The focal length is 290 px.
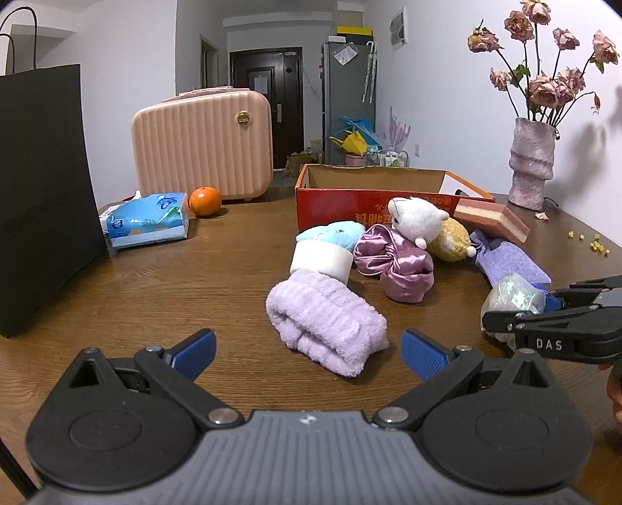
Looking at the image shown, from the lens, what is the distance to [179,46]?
6.728ft

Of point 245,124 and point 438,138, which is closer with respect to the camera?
point 245,124

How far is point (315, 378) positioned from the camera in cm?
20.7

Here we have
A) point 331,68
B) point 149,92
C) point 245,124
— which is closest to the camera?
point 245,124

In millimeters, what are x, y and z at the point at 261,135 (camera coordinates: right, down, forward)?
(-96, -248, 537)

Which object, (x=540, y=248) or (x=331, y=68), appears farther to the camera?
(x=331, y=68)

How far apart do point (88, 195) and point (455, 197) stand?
0.579 m

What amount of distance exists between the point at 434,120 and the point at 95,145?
3157 millimetres

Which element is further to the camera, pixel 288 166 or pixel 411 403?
pixel 288 166

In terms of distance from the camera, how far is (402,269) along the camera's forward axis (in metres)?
0.266

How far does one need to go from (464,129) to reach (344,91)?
75.06 inches

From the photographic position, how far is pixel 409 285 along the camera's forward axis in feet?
0.884

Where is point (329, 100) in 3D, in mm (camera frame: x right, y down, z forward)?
(211, -1687, 2742)

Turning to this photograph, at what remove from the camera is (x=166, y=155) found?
0.529 meters

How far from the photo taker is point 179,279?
0.332 m

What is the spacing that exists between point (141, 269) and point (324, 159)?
3.137 m

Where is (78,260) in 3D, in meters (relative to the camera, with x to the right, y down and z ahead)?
(-0.357, 0.001, 0.346)

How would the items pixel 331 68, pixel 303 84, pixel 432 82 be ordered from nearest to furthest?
pixel 432 82 < pixel 331 68 < pixel 303 84

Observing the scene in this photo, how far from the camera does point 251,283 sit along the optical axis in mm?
325

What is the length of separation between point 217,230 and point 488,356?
16.93 inches

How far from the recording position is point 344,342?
19.4 centimetres

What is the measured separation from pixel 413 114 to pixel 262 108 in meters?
1.756

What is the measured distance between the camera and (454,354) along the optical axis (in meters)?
0.095
